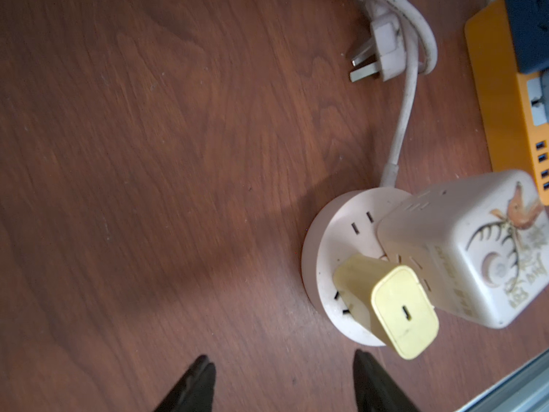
Question: Would a small rightward shift of the gripper, as seen by the wrist camera, take it away from or toward the white cube adapter at pixel (x=473, y=246)? Return JSON.
Answer: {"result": "toward"}

Question: Sweeping your eyes left to right across the picture, which one do you see second, the yellow plug at pixel (x=397, y=311) or the orange power strip at pixel (x=511, y=121)? Return JSON.
Answer: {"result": "the orange power strip"}

Question: In which direction, right or left, would the yellow plug at pixel (x=397, y=311) travel across the frame if it were taken away from the middle? Return JSON.
Answer: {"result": "right"}

Question: If a plate must go to the left of both the white cube adapter at pixel (x=473, y=246) and the round pale pink socket at pixel (x=336, y=231) in the image, which one must it go beside, the round pale pink socket at pixel (x=336, y=231) or the white cube adapter at pixel (x=473, y=246)? Return JSON.
Answer: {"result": "the round pale pink socket"}

Question: For the orange power strip at pixel (x=511, y=121) to be deleted by the crop, which half of the frame should be trimmed off, left or right? Return JSON.
Answer: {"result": "right"}

